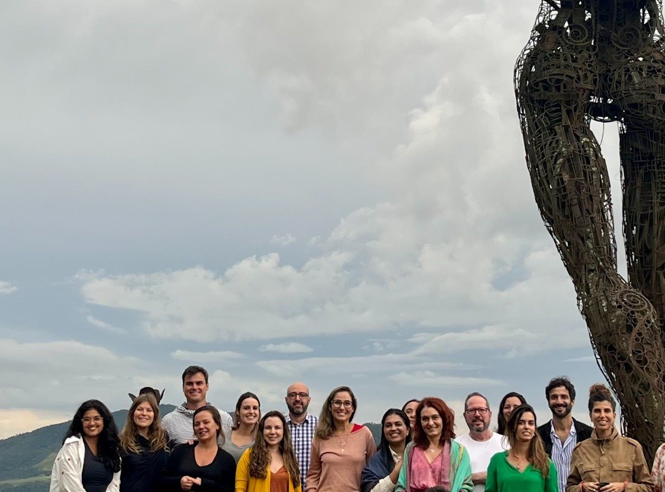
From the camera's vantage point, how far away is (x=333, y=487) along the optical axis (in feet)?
26.0

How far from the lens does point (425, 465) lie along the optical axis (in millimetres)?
7661

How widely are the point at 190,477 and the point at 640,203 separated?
23.1 feet

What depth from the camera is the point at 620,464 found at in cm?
751

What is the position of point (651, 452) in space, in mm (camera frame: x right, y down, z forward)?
(3103, 2004, 11965)

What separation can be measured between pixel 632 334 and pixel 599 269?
723mm

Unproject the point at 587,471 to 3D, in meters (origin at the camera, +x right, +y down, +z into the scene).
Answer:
(1.56, 1.37, 7.54)

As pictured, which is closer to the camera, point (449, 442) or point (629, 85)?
point (449, 442)

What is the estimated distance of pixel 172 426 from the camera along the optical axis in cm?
844

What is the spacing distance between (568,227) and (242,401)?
522 centimetres

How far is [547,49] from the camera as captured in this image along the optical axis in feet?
41.5

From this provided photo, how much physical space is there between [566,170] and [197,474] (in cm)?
584

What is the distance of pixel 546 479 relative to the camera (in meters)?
7.53

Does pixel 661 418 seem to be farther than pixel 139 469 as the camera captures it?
Yes

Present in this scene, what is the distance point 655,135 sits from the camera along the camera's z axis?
13.0 meters

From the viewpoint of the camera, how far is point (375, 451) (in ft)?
26.6

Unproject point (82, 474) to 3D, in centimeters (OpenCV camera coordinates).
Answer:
(-161, 146, 799)

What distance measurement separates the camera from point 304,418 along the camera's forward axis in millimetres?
8586

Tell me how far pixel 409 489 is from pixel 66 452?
2.19 metres

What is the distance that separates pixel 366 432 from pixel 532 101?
18.3 feet

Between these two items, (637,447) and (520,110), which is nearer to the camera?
(637,447)
